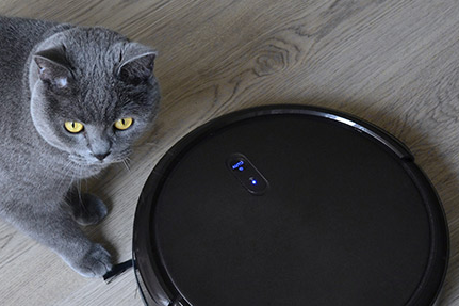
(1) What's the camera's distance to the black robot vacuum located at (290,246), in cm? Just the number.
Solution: 115.7
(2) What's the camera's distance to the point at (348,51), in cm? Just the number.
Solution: 133.7
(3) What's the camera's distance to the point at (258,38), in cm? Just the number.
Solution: 135.9
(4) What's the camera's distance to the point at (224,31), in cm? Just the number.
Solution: 136.8
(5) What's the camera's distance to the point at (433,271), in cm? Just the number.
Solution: 113.5
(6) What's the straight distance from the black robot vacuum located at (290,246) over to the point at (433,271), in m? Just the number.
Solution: 0.145
